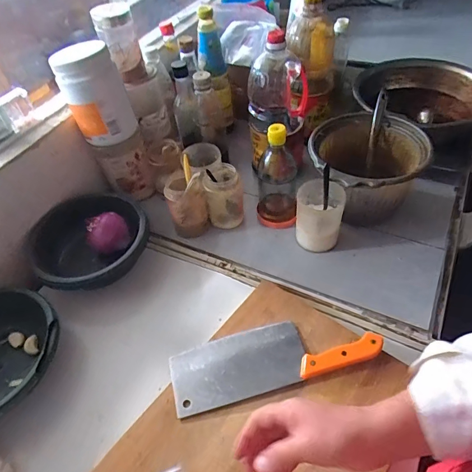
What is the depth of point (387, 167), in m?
0.625
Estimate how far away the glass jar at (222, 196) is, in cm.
71.8
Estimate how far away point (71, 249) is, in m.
0.643
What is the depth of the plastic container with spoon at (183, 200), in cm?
71.1
